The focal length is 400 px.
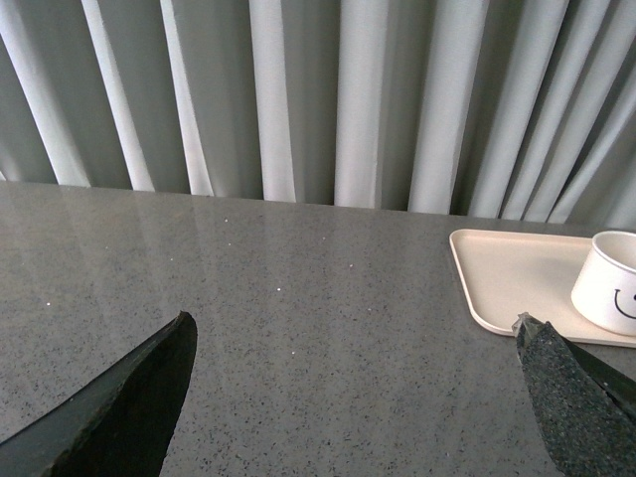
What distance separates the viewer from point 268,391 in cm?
36.6

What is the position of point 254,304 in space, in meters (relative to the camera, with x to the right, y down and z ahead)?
(-0.074, 0.071, 0.471)

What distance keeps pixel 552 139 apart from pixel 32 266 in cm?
76.1

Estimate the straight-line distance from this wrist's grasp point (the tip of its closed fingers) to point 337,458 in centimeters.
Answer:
25.9

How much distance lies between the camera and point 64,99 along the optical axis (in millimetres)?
671

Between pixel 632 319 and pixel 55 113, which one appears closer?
pixel 632 319

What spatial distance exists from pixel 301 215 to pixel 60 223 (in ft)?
1.290

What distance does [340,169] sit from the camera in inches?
26.42

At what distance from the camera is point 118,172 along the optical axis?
0.764 metres

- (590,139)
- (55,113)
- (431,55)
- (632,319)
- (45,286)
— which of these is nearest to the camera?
(632,319)

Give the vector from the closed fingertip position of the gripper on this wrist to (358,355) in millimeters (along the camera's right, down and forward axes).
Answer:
(33, 92, 304)

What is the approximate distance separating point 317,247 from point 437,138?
253mm

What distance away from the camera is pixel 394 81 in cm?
58.7

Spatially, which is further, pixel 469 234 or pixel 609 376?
pixel 469 234

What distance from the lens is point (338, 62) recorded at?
1.967 ft

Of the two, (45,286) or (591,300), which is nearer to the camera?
(591,300)

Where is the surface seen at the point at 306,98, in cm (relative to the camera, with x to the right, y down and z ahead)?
(-1.7, -22.7, 61.6)

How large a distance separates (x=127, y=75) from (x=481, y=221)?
0.616 meters

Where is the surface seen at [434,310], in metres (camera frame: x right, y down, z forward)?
(0.139, 0.078, 0.467)

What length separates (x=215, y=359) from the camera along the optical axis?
0.397m

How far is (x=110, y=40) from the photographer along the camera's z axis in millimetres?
574

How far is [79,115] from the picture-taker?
69.8 centimetres

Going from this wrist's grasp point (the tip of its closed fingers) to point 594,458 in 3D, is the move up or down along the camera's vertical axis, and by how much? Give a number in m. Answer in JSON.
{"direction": "down", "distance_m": 0.019}

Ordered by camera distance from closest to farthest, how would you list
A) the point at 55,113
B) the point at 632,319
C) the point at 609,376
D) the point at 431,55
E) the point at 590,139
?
the point at 609,376
the point at 632,319
the point at 431,55
the point at 590,139
the point at 55,113

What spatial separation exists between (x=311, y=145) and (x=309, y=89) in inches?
3.61

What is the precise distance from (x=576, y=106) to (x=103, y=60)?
0.697 meters

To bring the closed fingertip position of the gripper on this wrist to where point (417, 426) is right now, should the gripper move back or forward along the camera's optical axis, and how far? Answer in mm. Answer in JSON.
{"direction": "forward", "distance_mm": 237}
